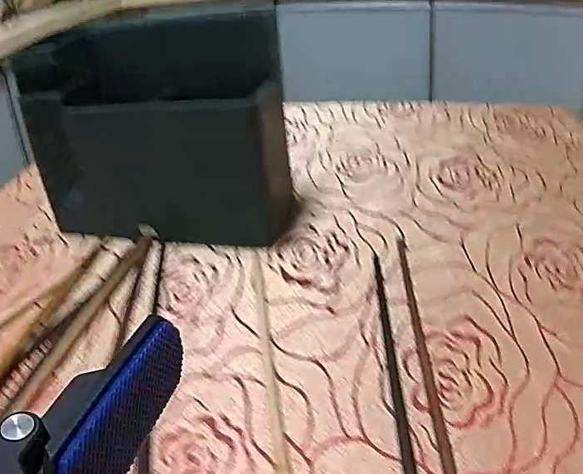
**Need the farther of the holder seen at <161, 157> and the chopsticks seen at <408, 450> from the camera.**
holder

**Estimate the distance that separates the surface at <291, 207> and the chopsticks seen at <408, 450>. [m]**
0.240

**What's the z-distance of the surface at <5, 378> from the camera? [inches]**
11.4

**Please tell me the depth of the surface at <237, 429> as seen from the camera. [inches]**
9.9

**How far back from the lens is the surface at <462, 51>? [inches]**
42.0

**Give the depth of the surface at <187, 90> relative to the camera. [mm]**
370

